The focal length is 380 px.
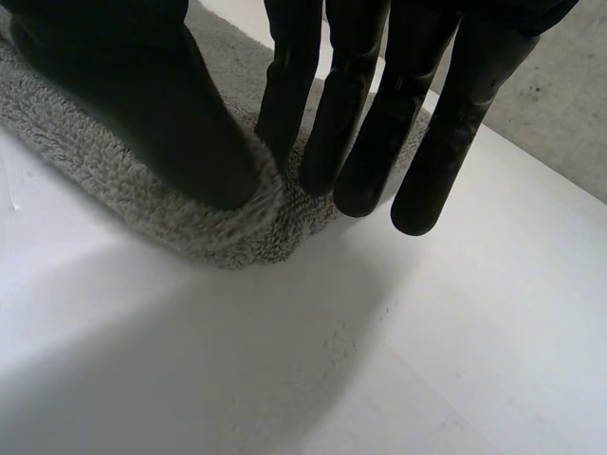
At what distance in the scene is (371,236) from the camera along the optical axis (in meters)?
0.185

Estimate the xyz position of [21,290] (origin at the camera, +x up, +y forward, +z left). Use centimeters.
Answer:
(-1.9, 10.6, 8.0)

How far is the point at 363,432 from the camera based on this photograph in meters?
0.113

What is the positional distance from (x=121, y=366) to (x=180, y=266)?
0.123 ft

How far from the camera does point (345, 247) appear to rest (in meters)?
0.171

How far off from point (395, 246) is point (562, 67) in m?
0.510

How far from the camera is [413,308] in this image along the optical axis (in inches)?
6.49

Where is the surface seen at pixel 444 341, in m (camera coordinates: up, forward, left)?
(-0.050, 0.158, -0.061)

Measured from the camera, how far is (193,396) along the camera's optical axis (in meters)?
0.103

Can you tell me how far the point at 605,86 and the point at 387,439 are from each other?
59.5 centimetres

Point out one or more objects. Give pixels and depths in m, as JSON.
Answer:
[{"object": "towel", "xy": [105, 185], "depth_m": 0.136}]

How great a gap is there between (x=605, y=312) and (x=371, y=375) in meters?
0.210

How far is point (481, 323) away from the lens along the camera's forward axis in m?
0.178

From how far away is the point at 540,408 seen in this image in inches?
6.08

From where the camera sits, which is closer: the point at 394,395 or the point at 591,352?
the point at 394,395

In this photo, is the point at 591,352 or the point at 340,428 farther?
the point at 591,352

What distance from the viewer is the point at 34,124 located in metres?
0.145

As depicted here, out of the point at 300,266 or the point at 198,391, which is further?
the point at 300,266
